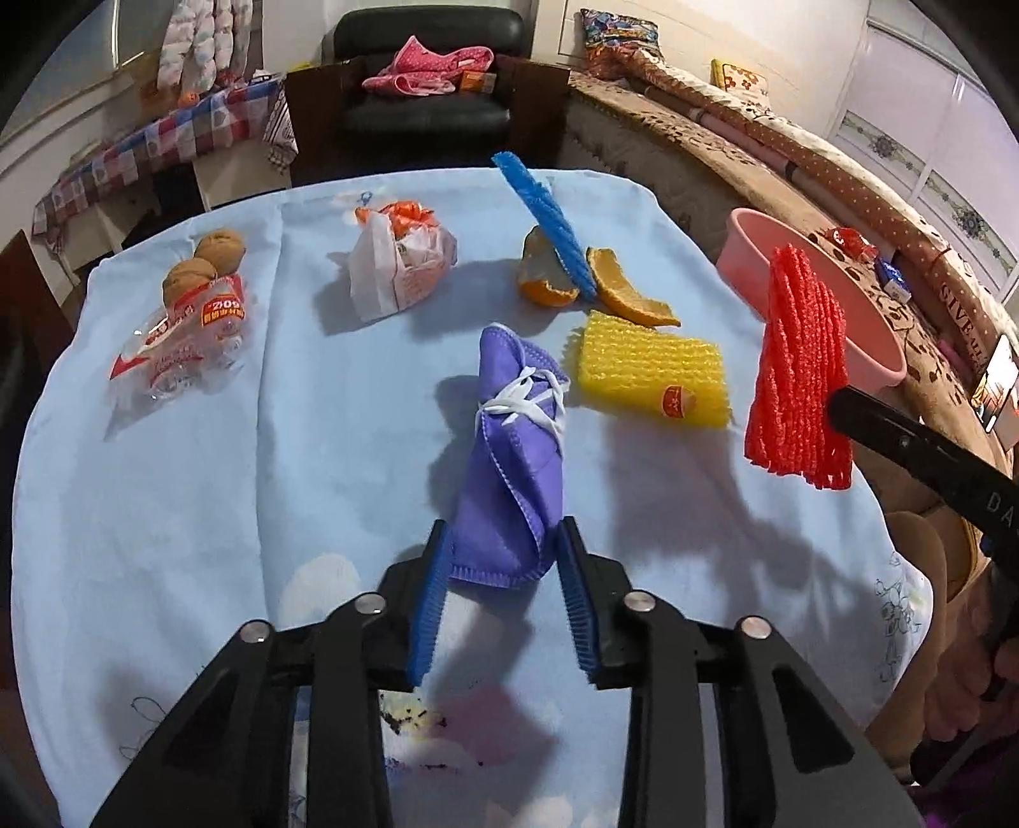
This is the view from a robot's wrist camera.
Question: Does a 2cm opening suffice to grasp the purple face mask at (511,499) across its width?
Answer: no

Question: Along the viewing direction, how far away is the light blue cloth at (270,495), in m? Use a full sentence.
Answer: From the viewpoint of this photo, the light blue cloth at (270,495) is 0.131m away.

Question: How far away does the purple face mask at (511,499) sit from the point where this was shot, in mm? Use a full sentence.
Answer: The estimated depth of the purple face mask at (511,499) from the camera is 123mm.

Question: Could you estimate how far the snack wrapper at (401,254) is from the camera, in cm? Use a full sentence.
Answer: The snack wrapper at (401,254) appears at a camera distance of 17.1cm.

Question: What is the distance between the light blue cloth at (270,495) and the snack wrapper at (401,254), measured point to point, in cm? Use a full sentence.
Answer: The distance of the light blue cloth at (270,495) from the snack wrapper at (401,254) is about 12.4cm.

